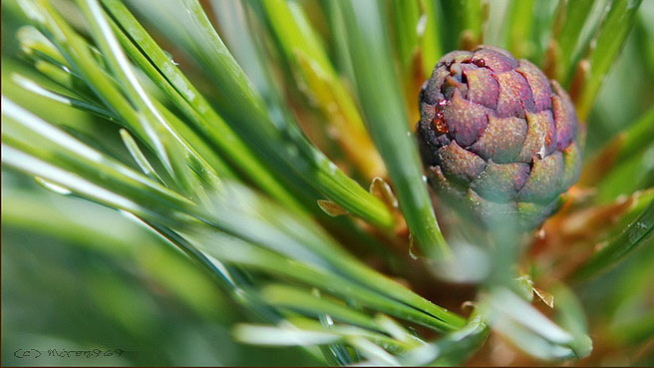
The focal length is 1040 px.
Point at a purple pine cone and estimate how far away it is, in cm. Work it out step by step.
Location: (498, 136)
Endpoints: (441, 60), (554, 209)
Size in the image = √((554 − 441)² + (209 − 60)²) = 187 px
True size ≈ 1.7 cm
Distance from the camera = focal length × true size ÷ size in the image = 1040 × 1.7 ÷ 187 = 9.5 cm
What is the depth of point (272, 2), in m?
0.105
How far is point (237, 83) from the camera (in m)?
0.092
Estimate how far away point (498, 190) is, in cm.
9.4
